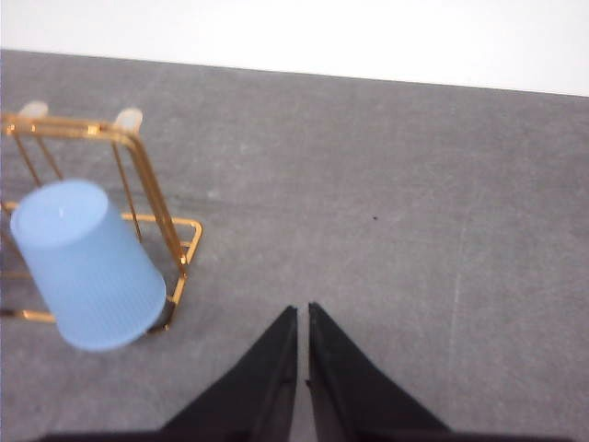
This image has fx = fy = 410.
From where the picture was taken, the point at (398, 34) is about 59 cm away.
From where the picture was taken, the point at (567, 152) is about 54 cm away.
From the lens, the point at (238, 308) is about 38 cm away.
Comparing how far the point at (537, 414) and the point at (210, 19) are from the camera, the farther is the point at (210, 19).
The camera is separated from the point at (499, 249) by 43 cm.
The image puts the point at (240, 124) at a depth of 56 cm.
